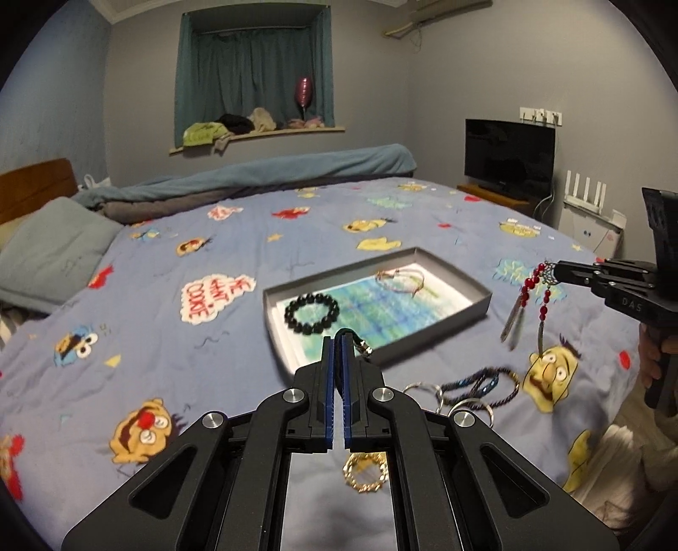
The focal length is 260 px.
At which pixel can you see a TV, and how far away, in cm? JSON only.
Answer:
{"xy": [509, 157], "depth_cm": 126.3}

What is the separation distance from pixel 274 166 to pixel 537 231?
1.146 meters

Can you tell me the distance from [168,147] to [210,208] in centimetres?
147.5

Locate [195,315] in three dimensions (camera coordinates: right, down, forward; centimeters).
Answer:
(-24.2, 5.9, 39.1)

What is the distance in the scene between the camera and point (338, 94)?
6.671ft

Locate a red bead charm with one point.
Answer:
[528,293]

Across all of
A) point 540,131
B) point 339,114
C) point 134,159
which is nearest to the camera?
point 540,131

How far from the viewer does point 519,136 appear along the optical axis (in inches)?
44.51

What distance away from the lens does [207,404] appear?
0.245 m

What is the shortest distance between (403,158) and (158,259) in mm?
1267

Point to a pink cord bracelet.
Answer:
(401, 280)

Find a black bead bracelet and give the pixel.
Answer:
(312, 314)

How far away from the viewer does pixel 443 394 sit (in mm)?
244

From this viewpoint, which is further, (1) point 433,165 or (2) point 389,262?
(1) point 433,165

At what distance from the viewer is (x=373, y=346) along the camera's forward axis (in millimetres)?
320

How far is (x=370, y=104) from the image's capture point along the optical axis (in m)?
2.176

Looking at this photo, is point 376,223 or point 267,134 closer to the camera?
point 376,223

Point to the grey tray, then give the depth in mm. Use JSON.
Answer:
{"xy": [481, 303], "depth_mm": 323}

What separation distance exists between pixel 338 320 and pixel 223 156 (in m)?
2.193

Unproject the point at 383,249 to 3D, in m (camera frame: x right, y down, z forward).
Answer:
(0.097, -0.065, 0.557)

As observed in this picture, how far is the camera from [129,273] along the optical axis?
517mm

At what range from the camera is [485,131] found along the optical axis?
1350 mm
